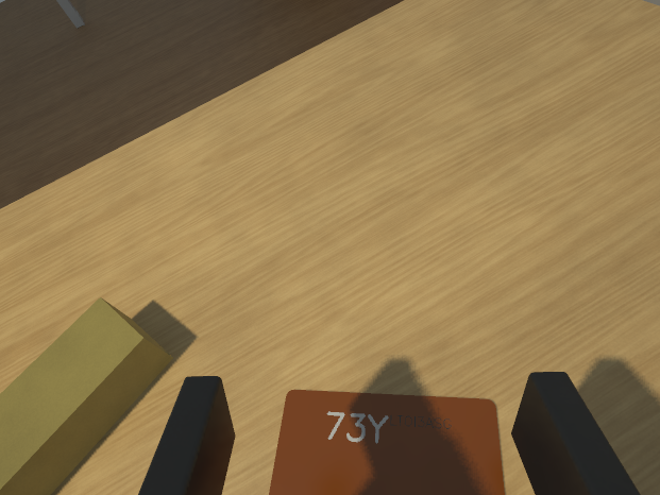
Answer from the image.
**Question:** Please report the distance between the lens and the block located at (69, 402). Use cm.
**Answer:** 17.8

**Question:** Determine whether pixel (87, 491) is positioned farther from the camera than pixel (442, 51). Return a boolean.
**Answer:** false

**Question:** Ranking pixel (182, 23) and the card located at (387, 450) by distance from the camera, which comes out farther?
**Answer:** pixel (182, 23)

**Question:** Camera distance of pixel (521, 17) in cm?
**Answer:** 30.2

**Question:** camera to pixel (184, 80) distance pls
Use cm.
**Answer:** 183.6

